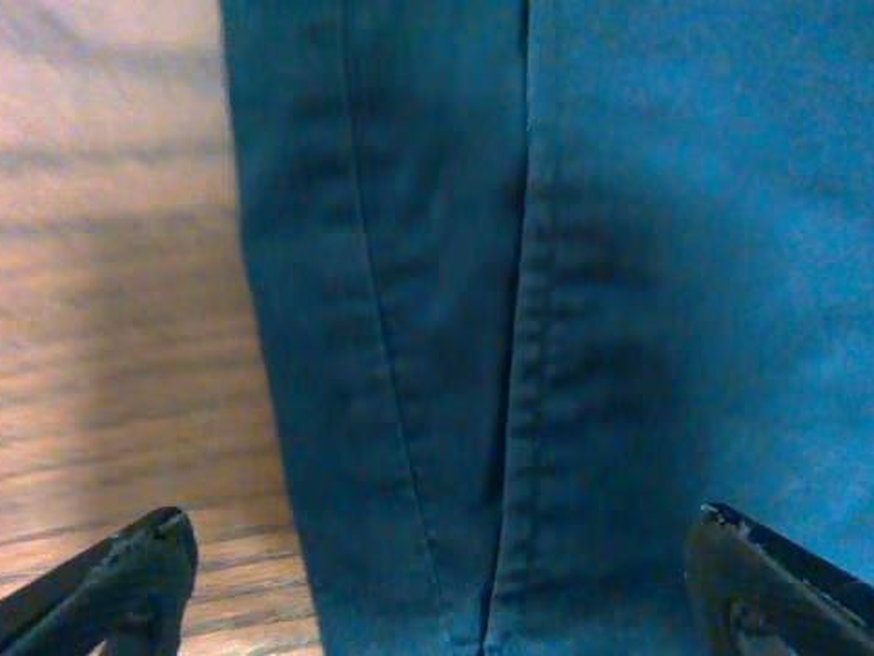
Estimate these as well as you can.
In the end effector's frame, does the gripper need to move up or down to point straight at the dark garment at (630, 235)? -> Up.
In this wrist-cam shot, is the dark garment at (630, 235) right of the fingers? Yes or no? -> Yes.
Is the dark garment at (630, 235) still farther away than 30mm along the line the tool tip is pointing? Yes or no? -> Yes.
